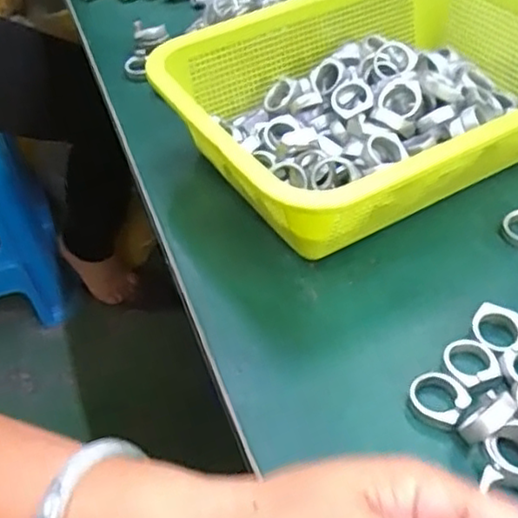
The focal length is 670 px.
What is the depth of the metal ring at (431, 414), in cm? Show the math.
Opposite edges: (411, 382), (461, 415)
Real size ~ 2.8 cm
Size in the image = sqrt((461 - 411)**2 + (415 - 382)**2) = 60 px
Depth = focal length * real size / size in the image = 670 * 2.8 / 60 = 31.3 cm
